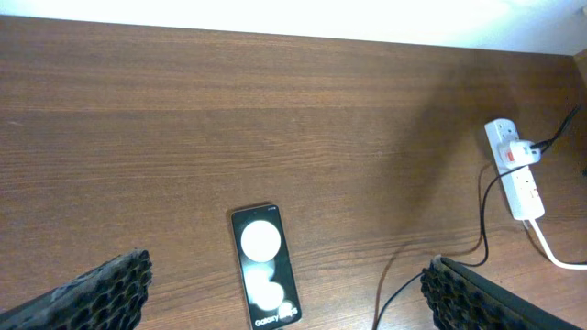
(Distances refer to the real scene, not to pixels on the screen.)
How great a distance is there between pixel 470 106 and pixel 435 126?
12.1 cm

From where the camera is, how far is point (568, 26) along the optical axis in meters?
0.67

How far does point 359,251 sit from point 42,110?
492mm

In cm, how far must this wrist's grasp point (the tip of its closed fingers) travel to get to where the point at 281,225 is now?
34.8

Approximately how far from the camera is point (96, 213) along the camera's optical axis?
0.38m

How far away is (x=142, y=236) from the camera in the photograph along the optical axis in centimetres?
38.7

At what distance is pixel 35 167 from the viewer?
1.223 ft

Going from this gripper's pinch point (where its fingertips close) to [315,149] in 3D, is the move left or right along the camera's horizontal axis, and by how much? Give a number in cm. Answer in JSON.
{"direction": "right", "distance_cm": 3.7}

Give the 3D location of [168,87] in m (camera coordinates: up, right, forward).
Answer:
(0.119, -0.192, 0.453)

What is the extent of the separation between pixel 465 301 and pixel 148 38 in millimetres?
530

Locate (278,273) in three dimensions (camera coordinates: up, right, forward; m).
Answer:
(-0.152, -0.022, 0.419)

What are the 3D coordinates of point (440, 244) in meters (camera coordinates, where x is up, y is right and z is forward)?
(-0.138, 0.257, 0.519)

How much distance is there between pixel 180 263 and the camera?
1.282ft

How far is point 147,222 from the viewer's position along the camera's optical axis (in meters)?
0.39

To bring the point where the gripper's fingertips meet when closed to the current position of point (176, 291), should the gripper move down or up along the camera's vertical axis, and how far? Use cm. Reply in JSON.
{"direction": "down", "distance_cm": 12.9}

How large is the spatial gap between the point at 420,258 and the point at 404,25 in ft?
1.43

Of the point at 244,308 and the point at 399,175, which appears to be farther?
the point at 399,175

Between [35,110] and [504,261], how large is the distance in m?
0.80

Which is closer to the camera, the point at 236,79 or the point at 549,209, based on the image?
the point at 236,79

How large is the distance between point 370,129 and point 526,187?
1.123 ft

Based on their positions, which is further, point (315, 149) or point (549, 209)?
point (549, 209)

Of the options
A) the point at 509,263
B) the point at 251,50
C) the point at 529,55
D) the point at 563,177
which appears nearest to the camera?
the point at 251,50

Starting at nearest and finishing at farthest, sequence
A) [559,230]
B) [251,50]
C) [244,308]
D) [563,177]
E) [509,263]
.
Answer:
[244,308]
[251,50]
[509,263]
[559,230]
[563,177]

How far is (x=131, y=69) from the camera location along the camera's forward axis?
17.48 inches

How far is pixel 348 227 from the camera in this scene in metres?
0.48

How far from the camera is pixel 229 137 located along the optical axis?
1.509ft

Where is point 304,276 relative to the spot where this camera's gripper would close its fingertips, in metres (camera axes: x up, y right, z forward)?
(-0.128, 0.016, 0.339)
